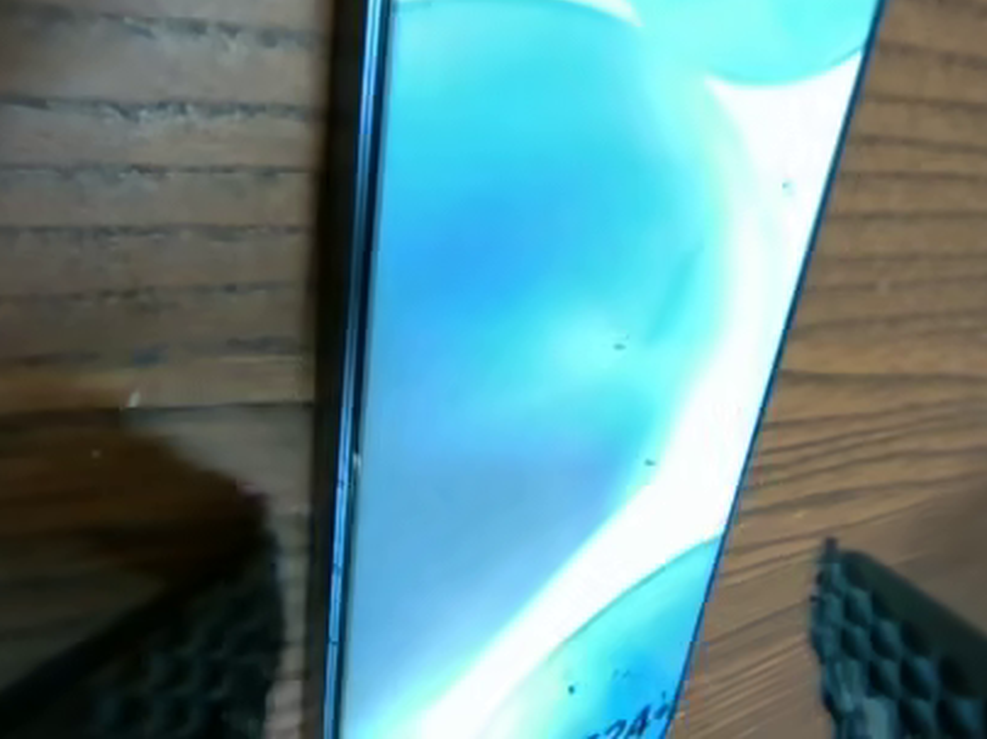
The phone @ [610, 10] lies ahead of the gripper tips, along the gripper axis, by 18 millimetres.
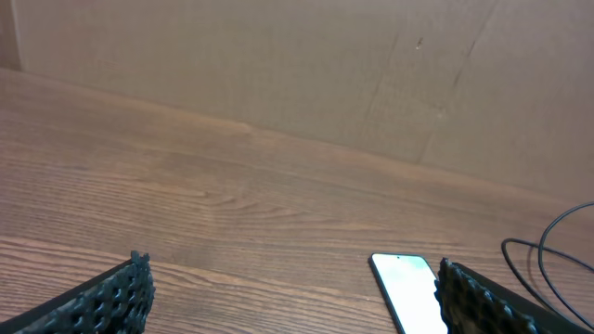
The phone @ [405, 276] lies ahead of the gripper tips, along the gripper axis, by 178 millimetres.
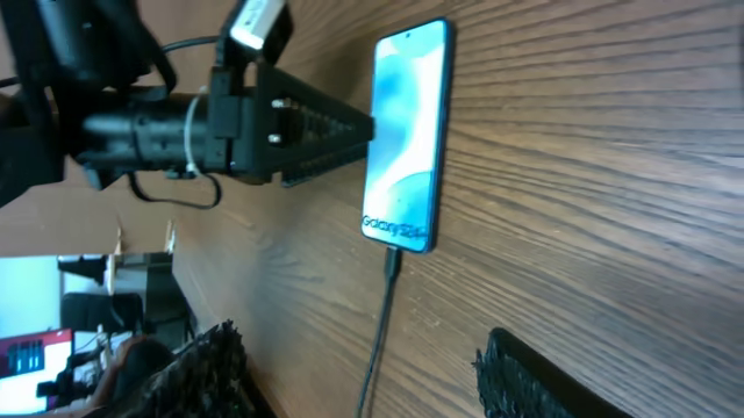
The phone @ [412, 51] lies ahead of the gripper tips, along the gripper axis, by 216 millimetres.
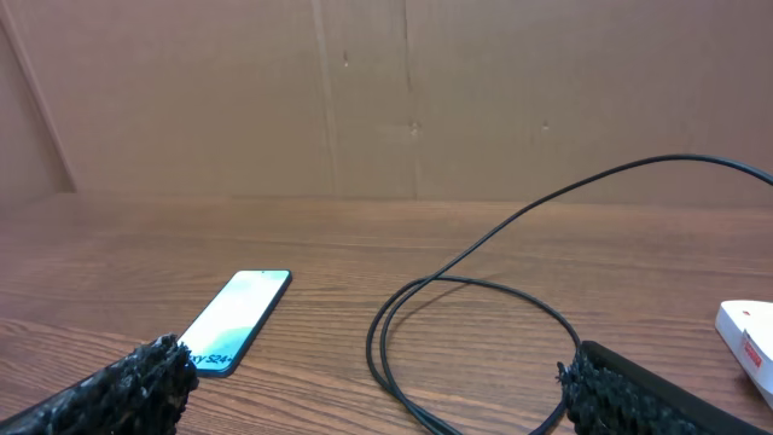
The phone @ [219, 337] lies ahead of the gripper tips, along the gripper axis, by 223 millimetres.
